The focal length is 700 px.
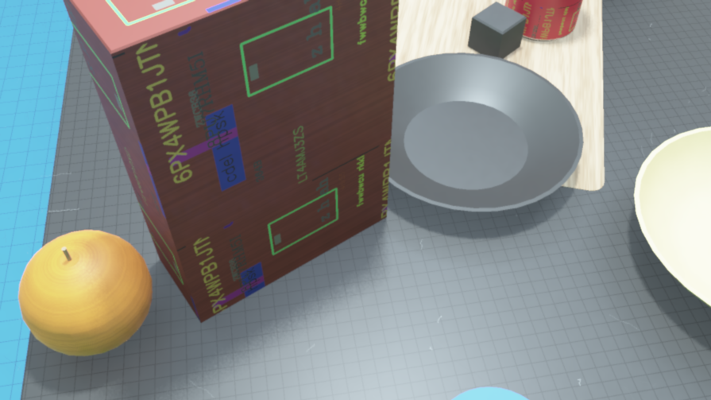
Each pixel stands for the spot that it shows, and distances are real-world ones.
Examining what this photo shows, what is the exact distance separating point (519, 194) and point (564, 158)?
48 mm

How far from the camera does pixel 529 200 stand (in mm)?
477

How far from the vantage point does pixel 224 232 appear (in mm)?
397

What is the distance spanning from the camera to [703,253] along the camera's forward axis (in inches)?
18.65

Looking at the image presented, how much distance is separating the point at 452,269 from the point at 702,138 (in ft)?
0.70

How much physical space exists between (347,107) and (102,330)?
185mm

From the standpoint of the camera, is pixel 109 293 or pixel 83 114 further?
pixel 83 114

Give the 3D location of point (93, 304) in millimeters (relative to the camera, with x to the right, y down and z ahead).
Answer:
(-144, 58, 385)

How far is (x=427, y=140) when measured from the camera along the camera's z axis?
1.776 feet

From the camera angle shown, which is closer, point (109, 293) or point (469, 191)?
point (109, 293)

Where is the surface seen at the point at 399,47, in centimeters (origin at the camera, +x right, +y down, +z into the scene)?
(3.9, -13.5, 62.1)

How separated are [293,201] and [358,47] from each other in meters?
0.10

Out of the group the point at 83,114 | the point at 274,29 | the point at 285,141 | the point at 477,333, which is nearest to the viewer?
the point at 274,29

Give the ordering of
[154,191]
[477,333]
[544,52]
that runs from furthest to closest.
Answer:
[544,52] > [477,333] > [154,191]

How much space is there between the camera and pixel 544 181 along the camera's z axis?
0.50m

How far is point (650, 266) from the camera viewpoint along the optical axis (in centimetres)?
47.2

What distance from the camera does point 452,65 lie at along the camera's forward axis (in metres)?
0.57

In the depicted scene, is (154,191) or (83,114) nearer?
(154,191)

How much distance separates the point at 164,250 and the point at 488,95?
0.29 meters

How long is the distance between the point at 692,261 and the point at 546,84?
174 millimetres

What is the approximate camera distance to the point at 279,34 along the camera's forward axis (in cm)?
32.5

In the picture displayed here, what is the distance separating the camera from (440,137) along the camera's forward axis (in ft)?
1.78

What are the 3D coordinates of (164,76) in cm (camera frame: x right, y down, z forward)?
(-8.2, -5.3, 30.2)
